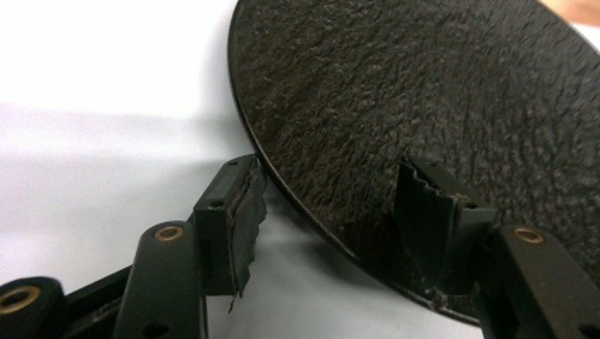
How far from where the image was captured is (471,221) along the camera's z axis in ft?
0.229

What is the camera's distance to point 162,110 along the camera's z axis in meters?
0.122

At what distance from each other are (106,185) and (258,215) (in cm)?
5.6

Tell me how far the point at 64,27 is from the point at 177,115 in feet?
0.214

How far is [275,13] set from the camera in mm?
149

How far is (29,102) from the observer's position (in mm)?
112

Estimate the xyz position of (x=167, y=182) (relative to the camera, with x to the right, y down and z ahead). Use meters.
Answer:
(-0.047, 0.005, 0.109)

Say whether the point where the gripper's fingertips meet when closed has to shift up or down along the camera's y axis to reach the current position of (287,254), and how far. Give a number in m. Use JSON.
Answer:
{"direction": "down", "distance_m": 0.024}

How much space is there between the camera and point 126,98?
121mm

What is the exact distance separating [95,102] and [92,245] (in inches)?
2.22

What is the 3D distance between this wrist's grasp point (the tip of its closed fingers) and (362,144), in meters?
0.022

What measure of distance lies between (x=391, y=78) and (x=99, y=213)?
0.133m

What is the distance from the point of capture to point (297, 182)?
9.8 cm

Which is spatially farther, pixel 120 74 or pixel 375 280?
pixel 120 74

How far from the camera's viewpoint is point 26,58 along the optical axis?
120 millimetres

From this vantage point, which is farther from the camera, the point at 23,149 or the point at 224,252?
the point at 23,149

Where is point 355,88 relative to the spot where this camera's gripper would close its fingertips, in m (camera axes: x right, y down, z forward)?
(0.015, -0.042, 0.022)

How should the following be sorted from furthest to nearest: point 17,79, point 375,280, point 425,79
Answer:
point 425,79 > point 17,79 > point 375,280

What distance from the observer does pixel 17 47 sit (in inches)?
4.76

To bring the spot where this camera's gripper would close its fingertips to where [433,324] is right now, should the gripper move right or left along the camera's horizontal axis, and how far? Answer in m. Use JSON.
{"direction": "right", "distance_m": 0.030}

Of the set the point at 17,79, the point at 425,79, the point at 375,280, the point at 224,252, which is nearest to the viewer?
the point at 224,252

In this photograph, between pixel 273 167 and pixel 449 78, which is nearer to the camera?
pixel 273 167

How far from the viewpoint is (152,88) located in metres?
0.126

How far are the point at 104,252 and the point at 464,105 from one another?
0.167 m

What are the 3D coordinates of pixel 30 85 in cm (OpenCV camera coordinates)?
(-10.1, -3.2, 11.5)

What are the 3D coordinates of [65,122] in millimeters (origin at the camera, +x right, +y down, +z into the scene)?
(-85, -17, 111)

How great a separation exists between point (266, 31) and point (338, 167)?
7.5cm
